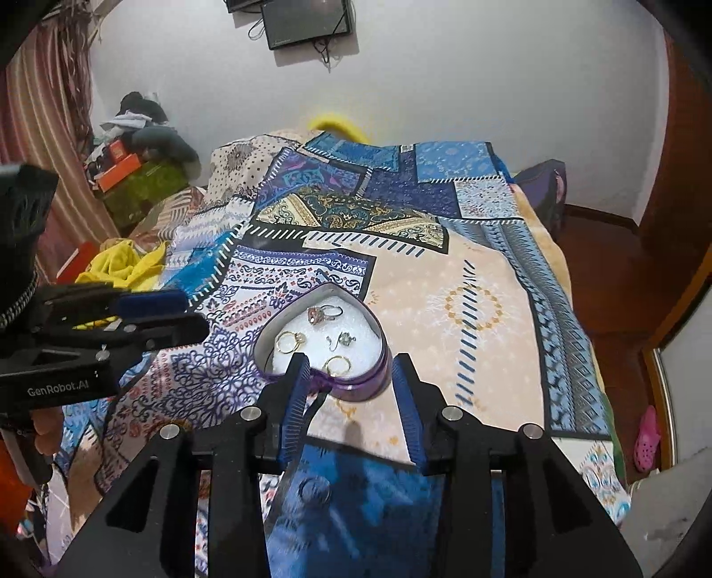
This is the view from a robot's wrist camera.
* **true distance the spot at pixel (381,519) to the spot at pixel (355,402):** 9.1 cm.
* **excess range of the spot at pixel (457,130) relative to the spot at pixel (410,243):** 82.0 cm.
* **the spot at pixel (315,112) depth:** 118.2 cm.
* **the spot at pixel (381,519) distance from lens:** 11.9 cm.
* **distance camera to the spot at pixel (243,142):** 59.3 cm.
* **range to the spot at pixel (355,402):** 19.4 cm.
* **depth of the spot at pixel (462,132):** 111.2 cm.
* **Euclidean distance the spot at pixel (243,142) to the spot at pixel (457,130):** 105.8 cm.
